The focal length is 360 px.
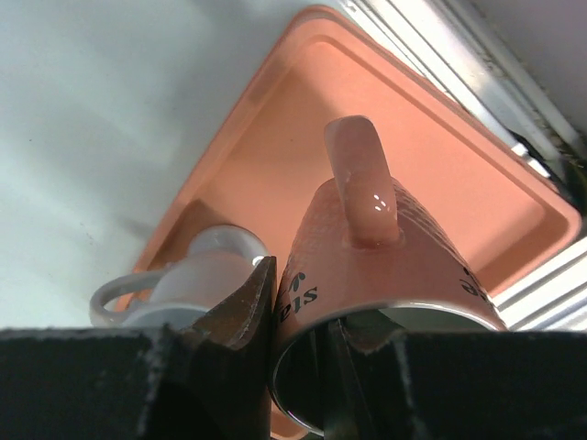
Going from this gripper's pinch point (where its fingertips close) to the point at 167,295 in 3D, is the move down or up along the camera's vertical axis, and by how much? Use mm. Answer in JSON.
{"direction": "down", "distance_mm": 22}

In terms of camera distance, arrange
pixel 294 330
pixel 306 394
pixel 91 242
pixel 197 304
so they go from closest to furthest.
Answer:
1. pixel 294 330
2. pixel 306 394
3. pixel 197 304
4. pixel 91 242

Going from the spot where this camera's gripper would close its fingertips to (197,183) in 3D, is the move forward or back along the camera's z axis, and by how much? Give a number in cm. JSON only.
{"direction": "forward", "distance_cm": 8.4}

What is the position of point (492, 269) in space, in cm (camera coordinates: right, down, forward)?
(14.8, 3.6, 27.0)

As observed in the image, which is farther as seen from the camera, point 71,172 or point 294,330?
point 71,172

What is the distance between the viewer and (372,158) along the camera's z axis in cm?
9.1

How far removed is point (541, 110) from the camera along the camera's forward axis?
0.284m

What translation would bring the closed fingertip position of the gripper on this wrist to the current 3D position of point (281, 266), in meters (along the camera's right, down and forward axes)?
(-0.012, 0.019, 0.145)

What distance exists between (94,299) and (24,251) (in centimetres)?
15.8

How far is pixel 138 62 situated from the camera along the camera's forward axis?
0.760 feet

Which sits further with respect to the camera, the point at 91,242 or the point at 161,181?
the point at 91,242

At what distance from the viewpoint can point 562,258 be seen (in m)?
0.292

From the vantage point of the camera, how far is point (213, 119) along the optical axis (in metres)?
0.248

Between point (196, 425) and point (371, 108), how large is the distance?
21.2 cm

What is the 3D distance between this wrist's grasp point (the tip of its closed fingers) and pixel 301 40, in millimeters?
118

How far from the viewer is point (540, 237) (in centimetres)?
25.0

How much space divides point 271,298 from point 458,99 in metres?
0.224

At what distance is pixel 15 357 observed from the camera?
33mm

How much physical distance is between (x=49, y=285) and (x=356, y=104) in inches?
12.51

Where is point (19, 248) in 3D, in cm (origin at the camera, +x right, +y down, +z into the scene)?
(-24.4, 2.3, 31.1)

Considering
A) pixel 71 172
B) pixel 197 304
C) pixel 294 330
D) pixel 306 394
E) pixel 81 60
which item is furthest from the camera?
pixel 71 172

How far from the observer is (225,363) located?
1.93 inches

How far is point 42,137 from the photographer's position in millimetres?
259

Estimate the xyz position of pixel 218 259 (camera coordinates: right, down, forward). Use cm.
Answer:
(-4.9, 2.3, 22.1)

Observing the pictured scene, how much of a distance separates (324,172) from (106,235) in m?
0.191

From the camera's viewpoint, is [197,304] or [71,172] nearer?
[197,304]

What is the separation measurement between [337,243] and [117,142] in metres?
0.222
